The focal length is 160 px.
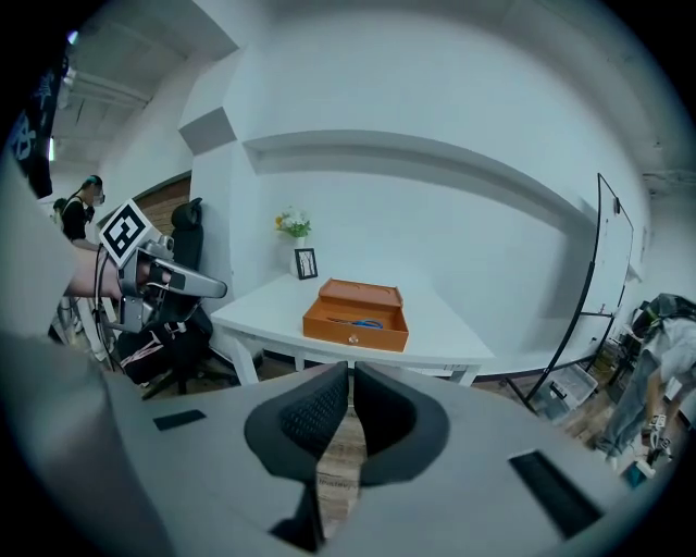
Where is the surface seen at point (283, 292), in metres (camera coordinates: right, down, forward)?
(-0.271, 0.055, 0.661)

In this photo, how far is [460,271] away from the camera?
899mm

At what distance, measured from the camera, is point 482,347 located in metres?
0.382

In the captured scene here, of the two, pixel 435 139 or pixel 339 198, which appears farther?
pixel 339 198

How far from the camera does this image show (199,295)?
0.579ft

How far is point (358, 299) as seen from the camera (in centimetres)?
47.9

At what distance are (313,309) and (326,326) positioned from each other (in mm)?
100

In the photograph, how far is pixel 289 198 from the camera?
911 mm

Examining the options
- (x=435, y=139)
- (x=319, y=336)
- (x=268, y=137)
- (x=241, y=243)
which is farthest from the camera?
(x=241, y=243)

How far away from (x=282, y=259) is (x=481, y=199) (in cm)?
130.8

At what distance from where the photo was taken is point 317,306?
46.8cm

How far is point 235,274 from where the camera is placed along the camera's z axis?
2.900 ft

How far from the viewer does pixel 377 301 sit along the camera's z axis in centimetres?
47.2

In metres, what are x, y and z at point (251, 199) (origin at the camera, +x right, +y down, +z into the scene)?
(-0.621, -0.515, 0.914)

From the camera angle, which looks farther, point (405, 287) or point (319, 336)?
point (405, 287)

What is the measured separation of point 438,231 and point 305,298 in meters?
0.815

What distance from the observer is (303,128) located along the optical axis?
64.9cm

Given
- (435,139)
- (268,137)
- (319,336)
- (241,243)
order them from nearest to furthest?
(319,336) < (435,139) < (268,137) < (241,243)

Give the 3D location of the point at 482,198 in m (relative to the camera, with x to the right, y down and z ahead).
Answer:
(0.820, -0.492, 0.775)

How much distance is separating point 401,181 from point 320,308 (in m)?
0.818

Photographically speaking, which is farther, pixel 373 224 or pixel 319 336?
pixel 373 224

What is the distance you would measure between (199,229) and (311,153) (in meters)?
0.759

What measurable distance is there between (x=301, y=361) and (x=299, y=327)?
2.911 feet
